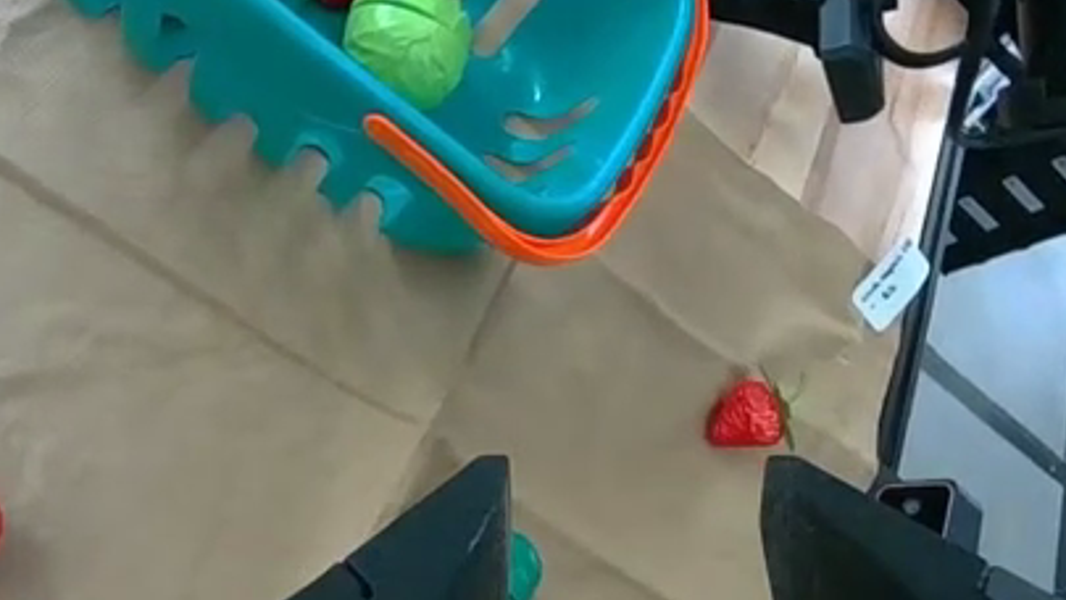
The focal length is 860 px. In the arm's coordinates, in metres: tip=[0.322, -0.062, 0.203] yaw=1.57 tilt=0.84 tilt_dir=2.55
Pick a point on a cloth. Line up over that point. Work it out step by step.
Cloth: pixel (80, 322)
Where the gripper would land: (268, 579)
Offset right in the picture ≈ -0.067 m
Offset up in the picture ≈ 0.077 m
Picture right, in the arm's axes = (cos(yaw), sin(yaw)) = (cos(1.57), sin(1.57)) = (0.001, 1.000)
Picture up, in the arm's axes = (-sin(yaw), cos(yaw)) = (-1.000, 0.001)
Move = offset right * picture right + offset up * picture up = -0.067 * (0.001, 1.000) + 0.077 * (-1.000, 0.001) = (-0.077, -0.067) m
New position = tip + move = (0.322, -0.062) + (-0.077, -0.067) = (0.245, -0.129) m
Distance to move = sqrt((-0.077)^2 + (-0.067)^2) = 0.102 m
Lined up to begin with (within 0.02 m)? 0.102 >= 0.02, so no
